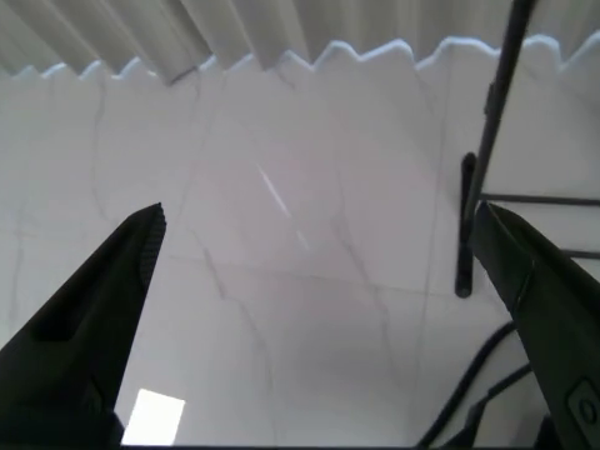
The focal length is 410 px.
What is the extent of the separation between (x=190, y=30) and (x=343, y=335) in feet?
3.758

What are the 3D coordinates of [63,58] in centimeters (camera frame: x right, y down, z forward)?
(-98.9, -69.7, 164.4)

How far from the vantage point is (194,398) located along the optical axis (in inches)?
41.38

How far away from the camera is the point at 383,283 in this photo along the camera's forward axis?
107.9 cm

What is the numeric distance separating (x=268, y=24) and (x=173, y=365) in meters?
1.098

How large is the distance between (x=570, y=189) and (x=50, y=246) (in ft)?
5.234

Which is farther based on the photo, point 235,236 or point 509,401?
point 235,236

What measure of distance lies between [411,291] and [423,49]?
2.524 feet

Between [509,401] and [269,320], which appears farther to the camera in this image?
[269,320]

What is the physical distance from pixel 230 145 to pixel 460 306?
34.14 inches

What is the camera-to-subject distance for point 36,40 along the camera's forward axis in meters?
1.617

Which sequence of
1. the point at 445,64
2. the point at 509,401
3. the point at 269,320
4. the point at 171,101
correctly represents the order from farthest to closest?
the point at 171,101, the point at 445,64, the point at 269,320, the point at 509,401

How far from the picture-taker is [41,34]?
1544 mm

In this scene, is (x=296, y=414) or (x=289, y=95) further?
(x=289, y=95)

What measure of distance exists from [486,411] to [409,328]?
9.59 inches

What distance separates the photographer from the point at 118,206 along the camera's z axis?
1.363 meters

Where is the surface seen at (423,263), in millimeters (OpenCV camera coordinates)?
(323, 102, 1078)

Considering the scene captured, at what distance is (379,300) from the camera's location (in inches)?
41.88

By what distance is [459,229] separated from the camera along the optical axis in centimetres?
108.6

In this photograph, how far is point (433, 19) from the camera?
121.2cm

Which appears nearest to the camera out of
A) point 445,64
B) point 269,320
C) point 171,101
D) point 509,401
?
point 509,401

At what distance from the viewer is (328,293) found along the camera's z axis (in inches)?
43.20

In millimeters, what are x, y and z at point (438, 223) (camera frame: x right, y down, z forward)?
(373, -4, 1111)
